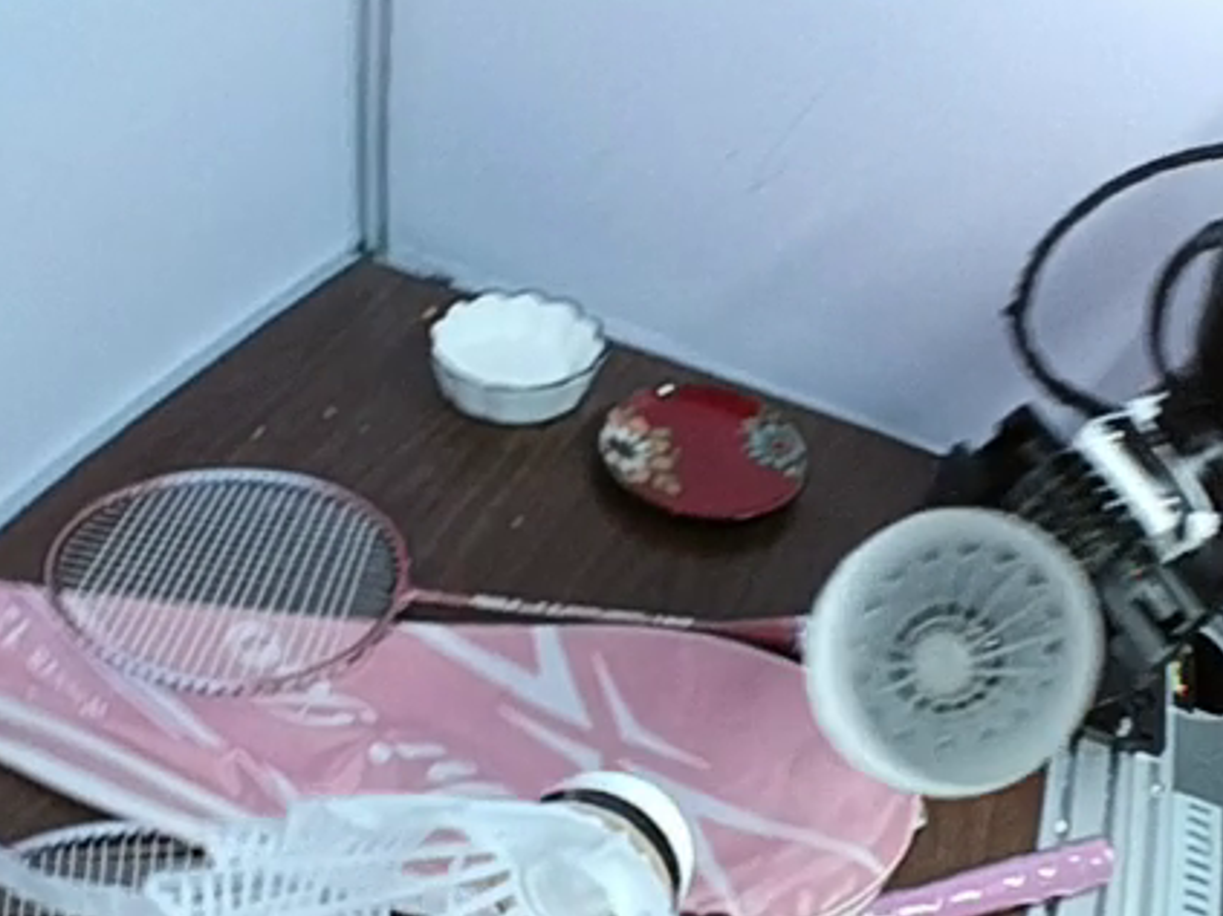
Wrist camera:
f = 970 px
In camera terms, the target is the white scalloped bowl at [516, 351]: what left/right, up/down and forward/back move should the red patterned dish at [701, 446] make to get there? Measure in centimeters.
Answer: left by 14.9 centimetres / up by 7.9 centimetres / forward by 4.5 centimetres
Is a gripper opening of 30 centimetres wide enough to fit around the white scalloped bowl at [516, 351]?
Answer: yes
